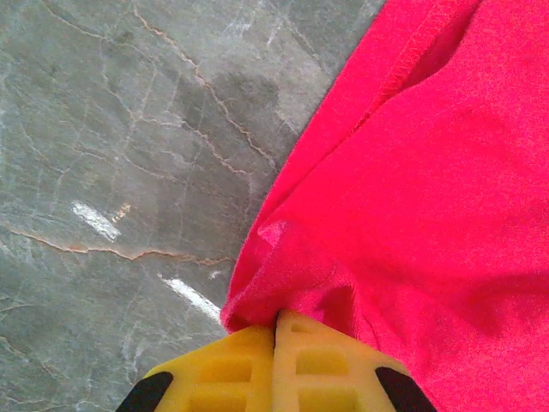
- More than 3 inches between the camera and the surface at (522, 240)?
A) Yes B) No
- A
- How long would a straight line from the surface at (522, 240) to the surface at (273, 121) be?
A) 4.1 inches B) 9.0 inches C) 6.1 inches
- A
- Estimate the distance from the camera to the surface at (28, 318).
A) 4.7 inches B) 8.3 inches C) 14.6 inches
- A
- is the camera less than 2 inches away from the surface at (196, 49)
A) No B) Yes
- A
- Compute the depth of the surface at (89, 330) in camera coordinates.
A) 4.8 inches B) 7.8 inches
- A
